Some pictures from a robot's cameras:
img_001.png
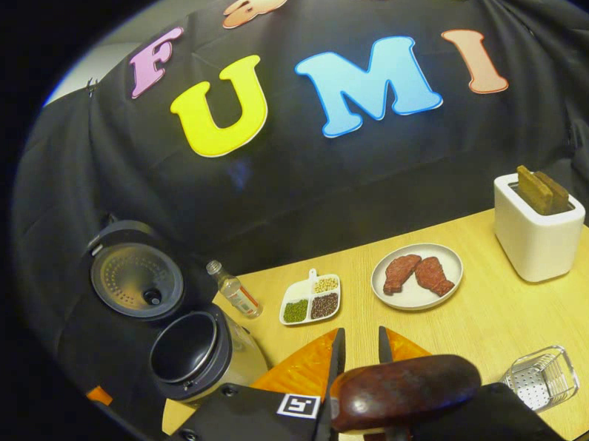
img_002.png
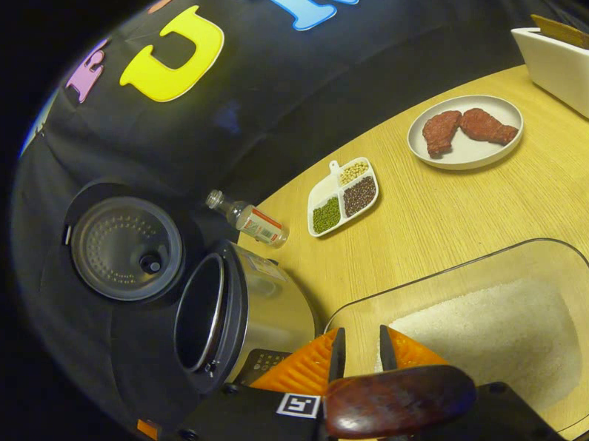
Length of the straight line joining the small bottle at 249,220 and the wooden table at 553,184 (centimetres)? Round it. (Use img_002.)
approx. 51 centimeters
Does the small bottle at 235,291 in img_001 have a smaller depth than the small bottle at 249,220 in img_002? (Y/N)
N
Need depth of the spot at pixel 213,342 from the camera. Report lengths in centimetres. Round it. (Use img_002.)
approx. 21 centimeters
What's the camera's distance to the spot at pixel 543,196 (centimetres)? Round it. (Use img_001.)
approx. 22 centimeters
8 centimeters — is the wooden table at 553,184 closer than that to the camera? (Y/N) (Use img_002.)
N
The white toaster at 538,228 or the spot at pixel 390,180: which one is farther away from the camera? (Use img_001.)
the spot at pixel 390,180
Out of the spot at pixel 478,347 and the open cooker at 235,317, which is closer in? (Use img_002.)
the spot at pixel 478,347
